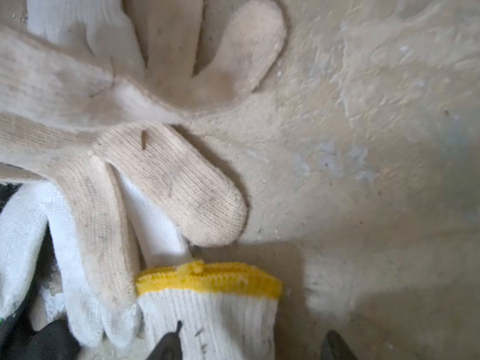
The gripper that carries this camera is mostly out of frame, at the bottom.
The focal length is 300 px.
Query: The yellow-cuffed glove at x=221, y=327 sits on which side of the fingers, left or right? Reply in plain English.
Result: Left for the yellow-cuffed glove at x=221, y=327.
